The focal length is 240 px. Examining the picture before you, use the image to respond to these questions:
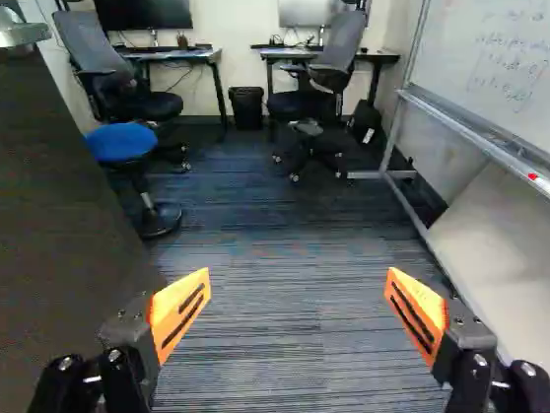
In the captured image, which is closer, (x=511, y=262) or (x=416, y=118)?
(x=511, y=262)

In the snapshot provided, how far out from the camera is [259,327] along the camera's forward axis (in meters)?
0.973

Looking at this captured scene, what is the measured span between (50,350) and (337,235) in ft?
4.046

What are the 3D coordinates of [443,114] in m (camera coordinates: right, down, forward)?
(0.739, -0.403, 1.000)

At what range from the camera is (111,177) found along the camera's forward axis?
199.0cm

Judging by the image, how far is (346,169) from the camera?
1996mm

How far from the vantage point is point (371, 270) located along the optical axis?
1168mm

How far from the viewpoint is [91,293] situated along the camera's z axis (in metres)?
0.615

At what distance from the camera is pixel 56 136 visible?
0.581 m

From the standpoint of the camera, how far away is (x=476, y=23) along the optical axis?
851 mm

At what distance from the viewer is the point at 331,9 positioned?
7.216 ft

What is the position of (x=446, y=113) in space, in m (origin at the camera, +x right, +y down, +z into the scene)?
(0.768, -0.414, 1.013)

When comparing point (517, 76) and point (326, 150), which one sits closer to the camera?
point (517, 76)

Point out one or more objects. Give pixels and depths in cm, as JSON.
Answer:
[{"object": "bin", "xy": [246, 106], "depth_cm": 263.8}, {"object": "blue stool", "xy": [121, 143], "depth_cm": 113.4}, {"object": "door", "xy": [48, 232], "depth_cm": 51.9}]

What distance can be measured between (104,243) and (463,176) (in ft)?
5.477

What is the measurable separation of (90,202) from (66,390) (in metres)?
0.707

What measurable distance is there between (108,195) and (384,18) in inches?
113.20
